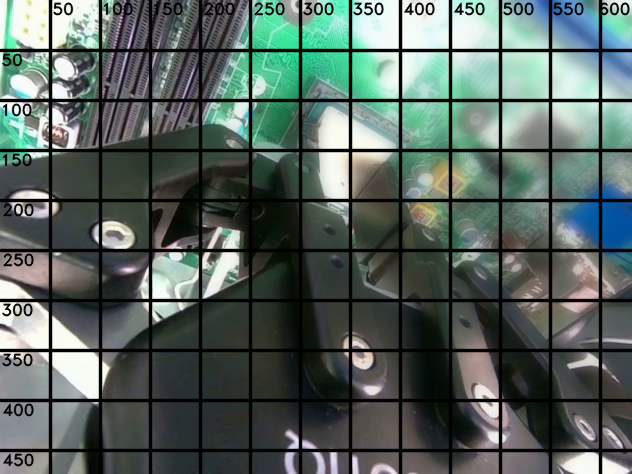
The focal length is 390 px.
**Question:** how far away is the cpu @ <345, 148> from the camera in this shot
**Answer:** about 5.8 in

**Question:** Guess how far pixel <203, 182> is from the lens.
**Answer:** about 4.0 in

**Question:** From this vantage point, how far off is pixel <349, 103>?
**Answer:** about 5.5 in

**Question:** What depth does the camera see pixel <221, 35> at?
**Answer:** about 4.9 in

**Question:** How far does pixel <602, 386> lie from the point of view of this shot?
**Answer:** about 5.3 in

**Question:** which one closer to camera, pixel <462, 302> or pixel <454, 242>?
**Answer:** pixel <462, 302>

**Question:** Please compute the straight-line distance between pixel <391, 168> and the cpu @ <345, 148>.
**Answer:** about 0.8 in

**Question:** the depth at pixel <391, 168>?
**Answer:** about 6.0 in

